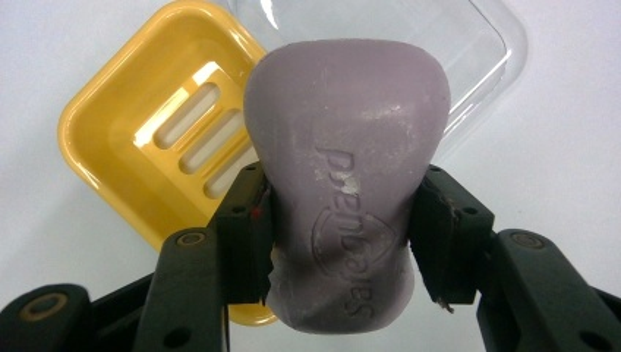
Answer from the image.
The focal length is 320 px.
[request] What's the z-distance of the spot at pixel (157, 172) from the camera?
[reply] 0.158 metres.
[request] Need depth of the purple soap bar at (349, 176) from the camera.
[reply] 0.075 metres.
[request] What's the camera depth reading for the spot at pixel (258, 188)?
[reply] 0.085 metres.
